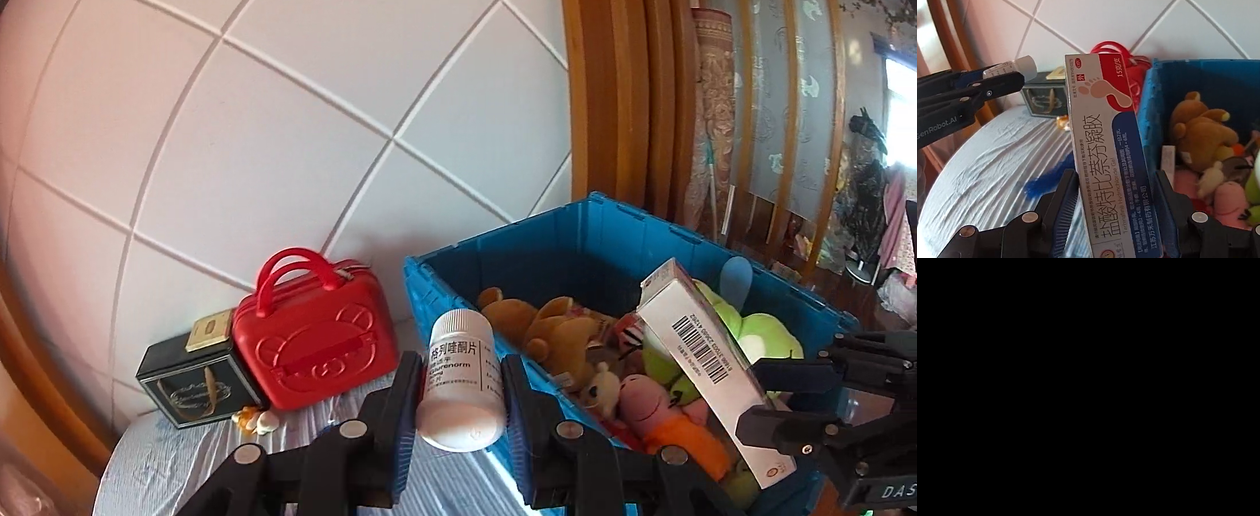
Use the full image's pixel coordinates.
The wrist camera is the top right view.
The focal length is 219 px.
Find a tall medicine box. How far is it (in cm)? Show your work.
Position in the image: (1111, 155)
Edges: (1075, 166), (1143, 152)
Size in pixels = √((1143 - 1075)² + (166 - 152)²) = 69 px
Real size ≈ 3.8 cm
Depth = focal length × real size / size in pixels = 219 × 3.8 / 69 = 12.1 cm
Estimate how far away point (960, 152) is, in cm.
88.8
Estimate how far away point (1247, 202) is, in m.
0.275
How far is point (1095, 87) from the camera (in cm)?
12.9
